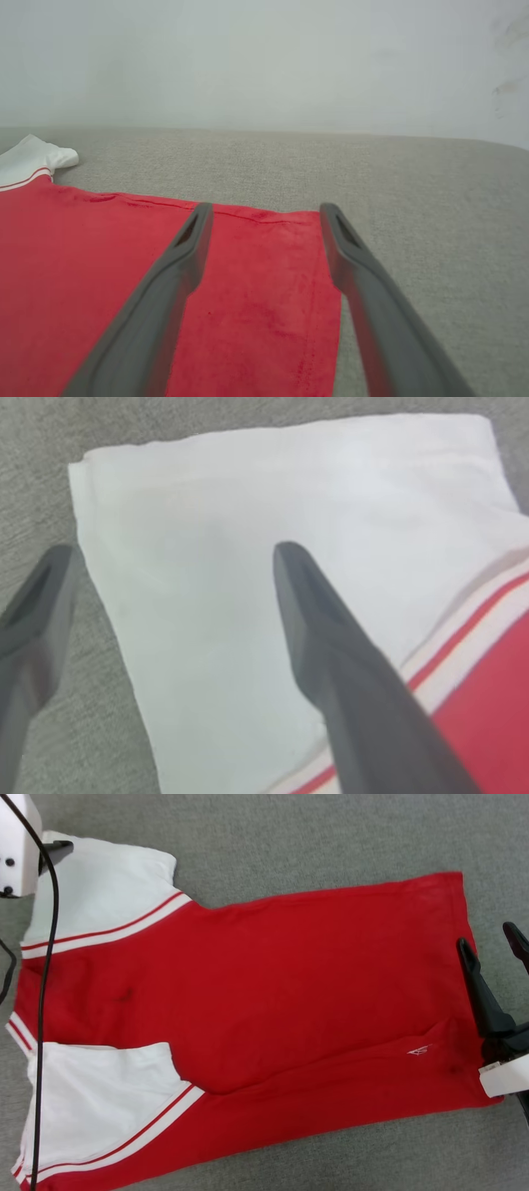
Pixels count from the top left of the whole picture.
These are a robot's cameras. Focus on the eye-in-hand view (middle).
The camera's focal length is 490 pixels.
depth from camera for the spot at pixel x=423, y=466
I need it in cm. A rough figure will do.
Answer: I'd say 16 cm.
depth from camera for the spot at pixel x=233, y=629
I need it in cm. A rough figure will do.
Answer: I'd say 16 cm.
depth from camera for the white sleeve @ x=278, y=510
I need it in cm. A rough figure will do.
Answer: I'd say 15 cm.
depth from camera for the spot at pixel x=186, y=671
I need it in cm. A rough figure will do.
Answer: I'd say 15 cm.
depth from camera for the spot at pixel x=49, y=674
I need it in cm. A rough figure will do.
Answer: I'd say 9 cm.
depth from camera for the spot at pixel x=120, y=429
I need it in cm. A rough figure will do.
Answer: I'd say 15 cm.
